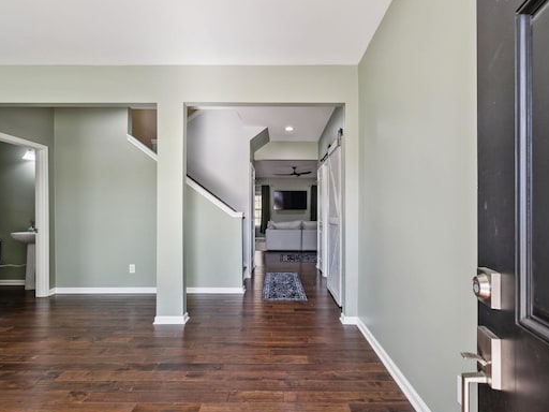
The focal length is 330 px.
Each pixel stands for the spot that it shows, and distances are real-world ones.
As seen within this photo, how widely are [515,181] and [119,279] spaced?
4733 millimetres

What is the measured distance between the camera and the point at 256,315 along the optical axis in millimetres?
3499

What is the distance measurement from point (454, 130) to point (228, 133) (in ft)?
15.7

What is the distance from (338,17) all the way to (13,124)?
12.3 feet

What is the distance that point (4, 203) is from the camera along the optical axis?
4992mm

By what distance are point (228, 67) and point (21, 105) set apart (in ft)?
6.82

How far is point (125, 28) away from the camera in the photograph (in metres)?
2.68

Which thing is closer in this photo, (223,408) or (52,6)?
(223,408)

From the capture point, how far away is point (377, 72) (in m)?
2.57

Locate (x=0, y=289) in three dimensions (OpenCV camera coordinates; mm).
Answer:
(-3773, 1151, 4745)

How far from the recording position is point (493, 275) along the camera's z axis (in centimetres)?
62

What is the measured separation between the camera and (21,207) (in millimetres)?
5003

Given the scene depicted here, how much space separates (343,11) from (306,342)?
2.60 m

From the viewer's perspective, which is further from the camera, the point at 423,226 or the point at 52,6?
the point at 52,6

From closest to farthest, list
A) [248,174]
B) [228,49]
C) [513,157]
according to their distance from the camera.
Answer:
[513,157]
[228,49]
[248,174]

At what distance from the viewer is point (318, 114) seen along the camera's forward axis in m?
5.31

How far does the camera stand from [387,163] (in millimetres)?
2343

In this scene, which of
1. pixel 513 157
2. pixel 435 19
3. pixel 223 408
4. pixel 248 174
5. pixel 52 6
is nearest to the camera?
pixel 513 157

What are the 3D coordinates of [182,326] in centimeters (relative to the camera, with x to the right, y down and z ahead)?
(-87, 116, 321)

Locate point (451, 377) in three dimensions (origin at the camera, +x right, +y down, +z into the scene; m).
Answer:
(0.82, 0.79, 1.48)

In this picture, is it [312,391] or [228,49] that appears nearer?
[312,391]

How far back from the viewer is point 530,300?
0.54 m

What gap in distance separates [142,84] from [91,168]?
5.86 feet
